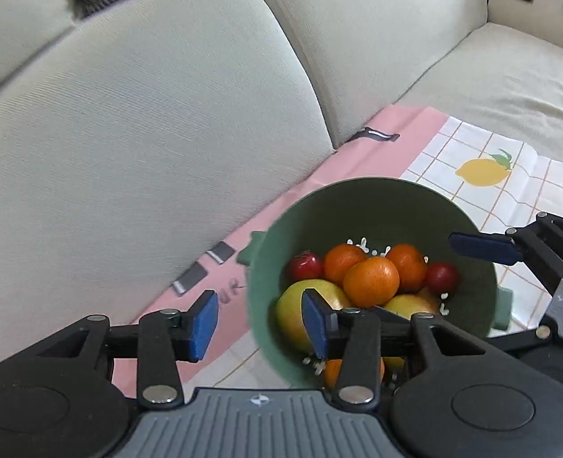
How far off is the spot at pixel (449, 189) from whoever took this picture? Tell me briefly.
357 millimeters.
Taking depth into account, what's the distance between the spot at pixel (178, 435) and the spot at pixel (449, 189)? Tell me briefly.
Estimated: 386 millimeters.
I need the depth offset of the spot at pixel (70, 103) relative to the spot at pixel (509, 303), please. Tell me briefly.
by 72 millimeters
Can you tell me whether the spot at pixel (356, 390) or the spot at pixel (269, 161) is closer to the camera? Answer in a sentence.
I'd say the spot at pixel (356, 390).
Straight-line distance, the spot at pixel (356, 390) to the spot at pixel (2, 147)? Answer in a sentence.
It comes to 359 millimeters.
